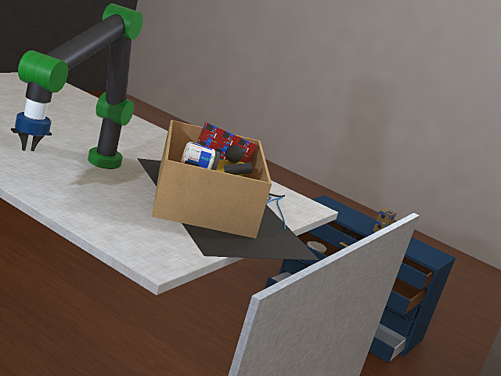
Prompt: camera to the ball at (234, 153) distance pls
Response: 2.15 m

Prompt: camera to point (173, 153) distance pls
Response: 2.29 m

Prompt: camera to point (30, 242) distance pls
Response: 3.59 m

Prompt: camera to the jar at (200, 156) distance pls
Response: 2.02 m

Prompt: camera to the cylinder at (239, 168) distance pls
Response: 2.03 m

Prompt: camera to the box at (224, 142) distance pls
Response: 2.21 m

